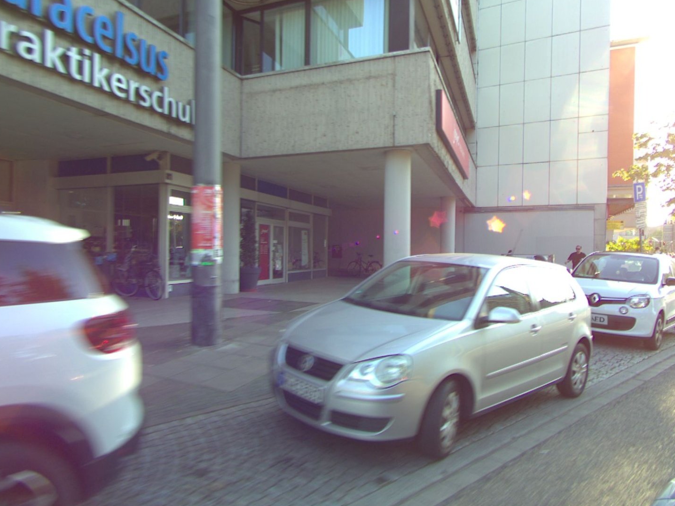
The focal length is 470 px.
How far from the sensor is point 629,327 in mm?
7752

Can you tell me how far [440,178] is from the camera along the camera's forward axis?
1535cm

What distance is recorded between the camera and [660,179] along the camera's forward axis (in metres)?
36.5

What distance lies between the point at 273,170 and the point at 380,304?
33.7 feet

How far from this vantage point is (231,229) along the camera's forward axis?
493 inches

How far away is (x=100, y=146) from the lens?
10.5 metres

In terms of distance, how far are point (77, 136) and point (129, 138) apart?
1.02 metres

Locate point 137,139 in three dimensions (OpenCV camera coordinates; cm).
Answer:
(-435, -238, 994)

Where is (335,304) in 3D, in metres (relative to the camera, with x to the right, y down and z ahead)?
(-0.02, 0.47, 4.44)

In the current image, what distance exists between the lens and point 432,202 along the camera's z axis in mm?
23337

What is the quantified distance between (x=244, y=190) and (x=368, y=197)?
8275mm

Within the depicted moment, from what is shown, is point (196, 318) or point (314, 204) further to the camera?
point (314, 204)

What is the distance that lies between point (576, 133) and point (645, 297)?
1678 cm

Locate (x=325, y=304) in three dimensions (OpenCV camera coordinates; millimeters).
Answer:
(-120, 479, 4530)

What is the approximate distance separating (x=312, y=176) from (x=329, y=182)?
1.50 metres

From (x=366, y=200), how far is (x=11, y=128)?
15820 millimetres

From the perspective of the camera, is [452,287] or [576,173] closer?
[452,287]

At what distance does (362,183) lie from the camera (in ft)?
54.7

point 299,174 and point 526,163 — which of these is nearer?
point 299,174

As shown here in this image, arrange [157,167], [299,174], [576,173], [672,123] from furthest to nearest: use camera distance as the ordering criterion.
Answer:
[672,123], [576,173], [299,174], [157,167]

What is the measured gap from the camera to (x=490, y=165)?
2403 cm

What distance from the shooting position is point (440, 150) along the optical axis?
1144 cm

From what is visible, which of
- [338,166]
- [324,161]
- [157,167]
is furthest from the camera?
[338,166]
